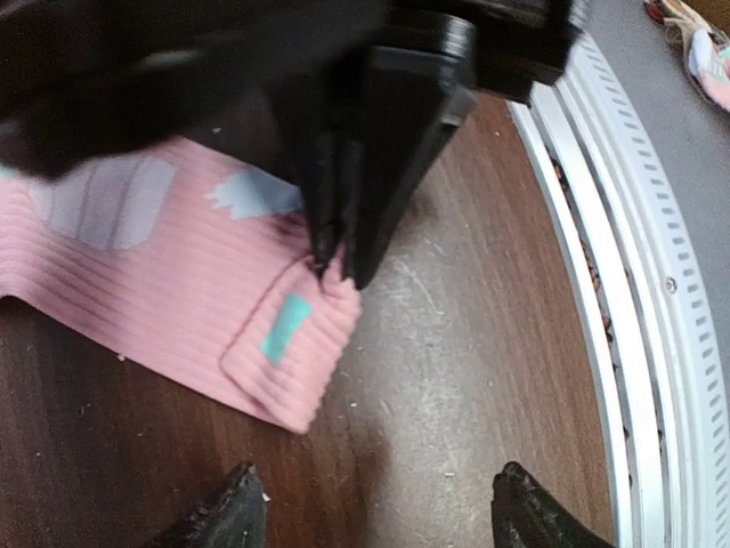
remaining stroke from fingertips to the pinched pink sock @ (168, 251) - 6 centimetres
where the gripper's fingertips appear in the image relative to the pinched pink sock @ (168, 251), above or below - below
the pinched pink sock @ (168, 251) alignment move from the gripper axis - left 8 centimetres; up 4 centimetres
